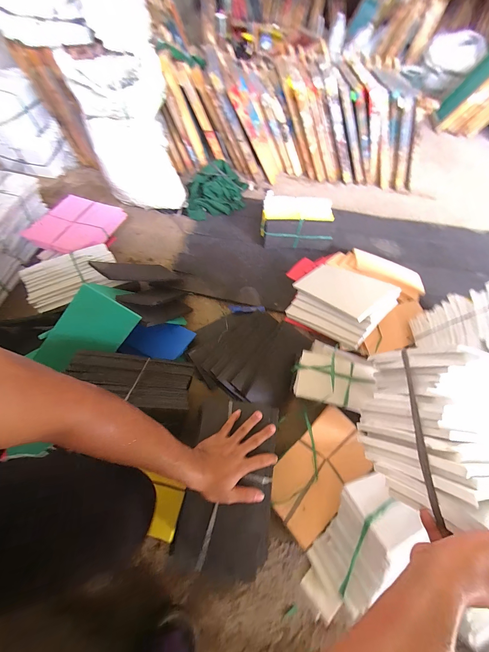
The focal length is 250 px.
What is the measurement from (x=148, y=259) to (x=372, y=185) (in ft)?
4.200

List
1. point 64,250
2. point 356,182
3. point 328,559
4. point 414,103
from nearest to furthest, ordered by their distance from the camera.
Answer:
point 328,559
point 64,250
point 414,103
point 356,182

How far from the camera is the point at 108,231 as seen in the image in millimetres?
996

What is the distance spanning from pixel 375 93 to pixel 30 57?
1.377 metres

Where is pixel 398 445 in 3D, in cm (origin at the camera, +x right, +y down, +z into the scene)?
(25.6, 19.9, 41.8)

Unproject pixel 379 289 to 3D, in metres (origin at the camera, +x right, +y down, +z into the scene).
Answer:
(0.408, -0.111, 0.762)

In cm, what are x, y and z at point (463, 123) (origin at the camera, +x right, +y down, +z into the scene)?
(139.7, -128.9, 160.2)

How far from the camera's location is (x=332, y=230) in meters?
1.061

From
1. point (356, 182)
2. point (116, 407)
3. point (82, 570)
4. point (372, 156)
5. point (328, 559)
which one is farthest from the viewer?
point (356, 182)

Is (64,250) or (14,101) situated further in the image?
(14,101)

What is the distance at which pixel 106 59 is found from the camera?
0.896 m

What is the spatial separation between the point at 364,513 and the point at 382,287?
1.908ft

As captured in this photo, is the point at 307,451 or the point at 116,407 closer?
the point at 116,407

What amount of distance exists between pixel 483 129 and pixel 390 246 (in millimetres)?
1392

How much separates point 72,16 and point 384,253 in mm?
1487

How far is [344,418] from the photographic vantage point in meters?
0.679

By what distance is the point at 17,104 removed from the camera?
1.081 m

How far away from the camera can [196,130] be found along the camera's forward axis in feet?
3.880

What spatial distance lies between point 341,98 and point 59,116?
1.258 meters

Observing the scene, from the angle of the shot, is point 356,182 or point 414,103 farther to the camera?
point 356,182

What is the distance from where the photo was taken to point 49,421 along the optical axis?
0.274 metres

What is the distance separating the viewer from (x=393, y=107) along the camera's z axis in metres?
1.075

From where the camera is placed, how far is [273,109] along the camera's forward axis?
1.142m
